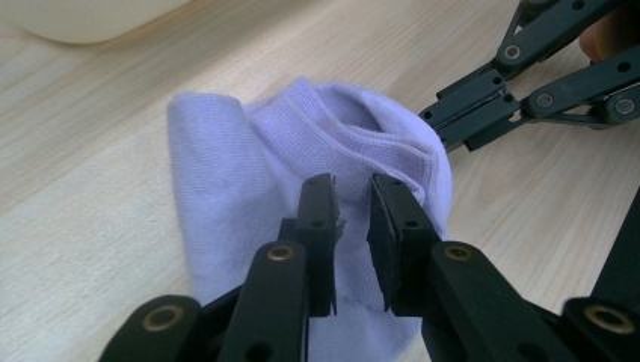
**Question:** Find the distance between the sock @ (249, 165) and the camera. (in inches) Round it. Don't use digits.
**Answer:** four inches

**Question:** For this image, determine the depth of the point at (557, 24). (in inches) Round it. Don't use digits.
**Answer:** four inches

**Question:** Farther one, the point at (228, 74) or the point at (615, 113)?
**Answer:** the point at (228, 74)

**Question:** Depth of the point at (210, 61) from the viewer, in inches? Round it. Don't use digits.
**Answer:** five inches

**Question:** Distance, the point at (210, 61) to the point at (615, 113), in inches? Round it. Don't use digits.
**Answer:** six inches

